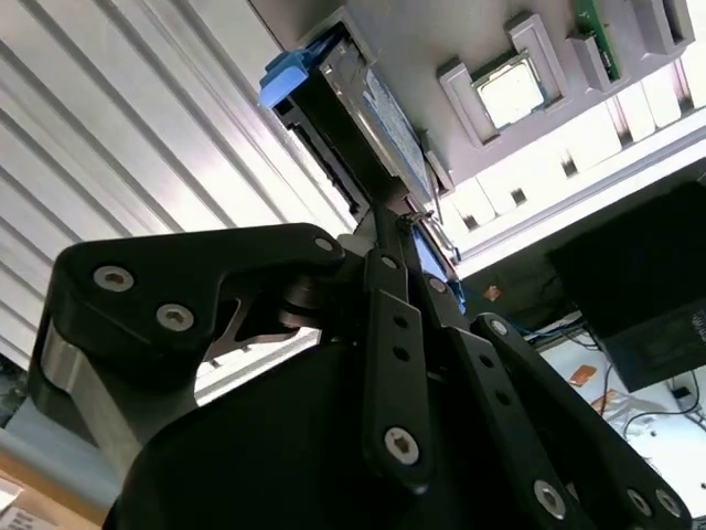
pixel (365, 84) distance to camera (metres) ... 0.204
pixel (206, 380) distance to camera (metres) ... 0.445
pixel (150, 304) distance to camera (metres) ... 0.073
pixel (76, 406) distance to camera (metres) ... 0.081
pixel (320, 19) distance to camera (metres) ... 0.264
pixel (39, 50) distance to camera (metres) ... 0.286
